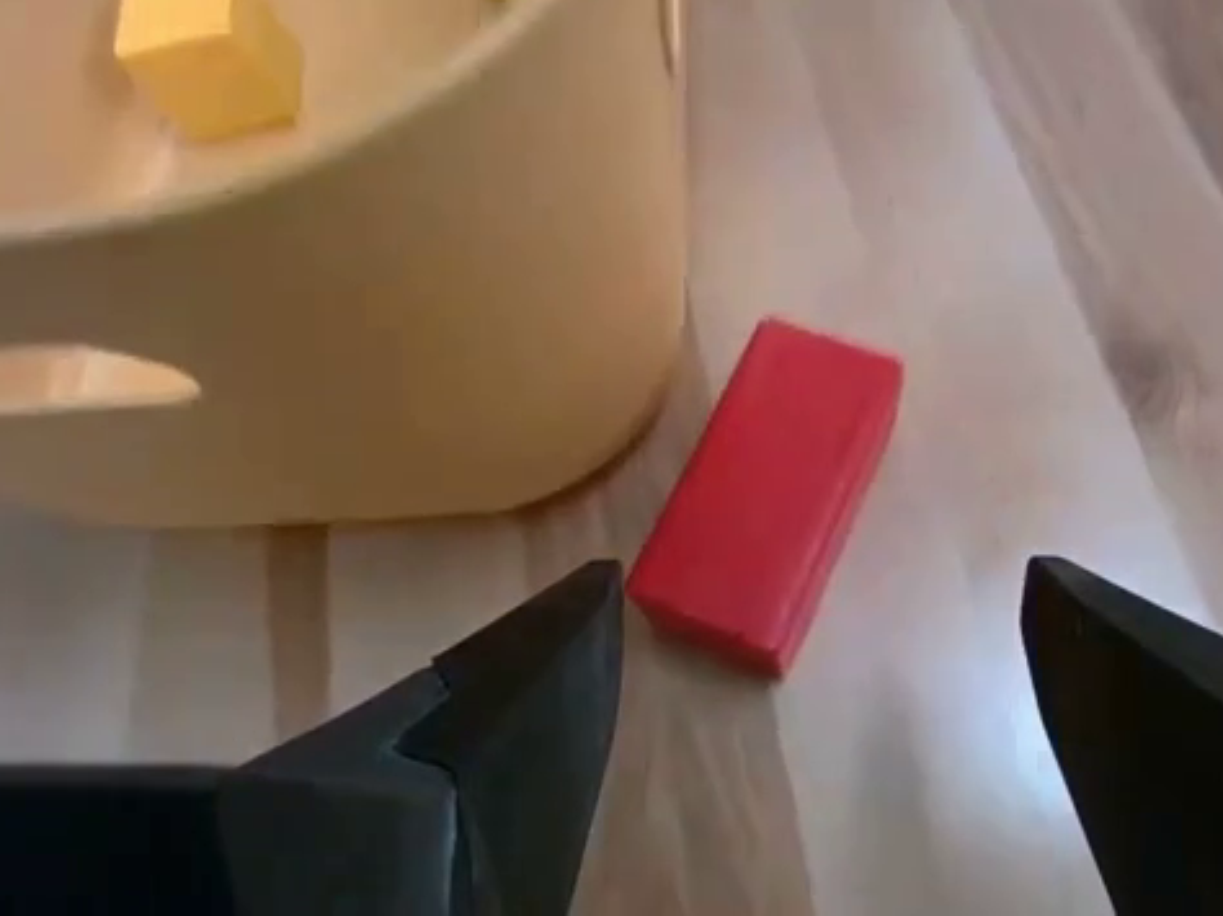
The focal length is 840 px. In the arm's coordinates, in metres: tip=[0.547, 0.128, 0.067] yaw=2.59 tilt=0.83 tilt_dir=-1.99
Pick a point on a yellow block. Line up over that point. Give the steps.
Yellow block: at (207, 52)
Spot straight below the gripper: (837, 690)
Gap right in the image ≈ -0.151 m
Gap up in the image ≈ 0.154 m
Image right, in the arm's axes = (cos(yaw), sin(yaw)) = (cos(2.59), sin(2.59)) = (-0.852, 0.524)
Image up, in the arm's axes = (-sin(yaw), cos(yaw)) = (-0.524, -0.852)
Move = gap right × image right + gap up × image up = -0.151 × (-0.852, 0.524) + 0.154 × (-0.524, -0.852) = (0.048, -0.210) m
New position = tip + move = (0.547, 0.128) + (0.048, -0.210) = (0.595, -0.082) m
Length of the move = √(0.048² + (-0.210)²) = 0.215 m
Lined up to begin with (within 0.02 m)? 0.215 ≥ 0.02, so no
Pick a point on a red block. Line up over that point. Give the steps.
Red block: at (741, 550)
Spot straight below the gripper: (837, 690)
Gap right in the image ≈ -0.015 m
Gap up in the image ≈ 0.019 m
Image right, in the arm's axes = (cos(yaw), sin(yaw)) = (cos(2.59), sin(2.59)) = (-0.852, 0.524)
Image up, in the arm's axes = (-sin(yaw), cos(yaw)) = (-0.524, -0.852)
Move = gap right × image right + gap up × image up = -0.015 × (-0.852, 0.524) + 0.019 × (-0.524, -0.852) = (0.003, -0.024) m
New position = tip + move = (0.547, 0.128) + (0.003, -0.024) = (0.550, 0.104) m
Length of the move = √(0.003² + (-0.024)²) = 0.024 m
Lined up to begin with (within 0.02 m)? 0.024 ≥ 0.02, so no
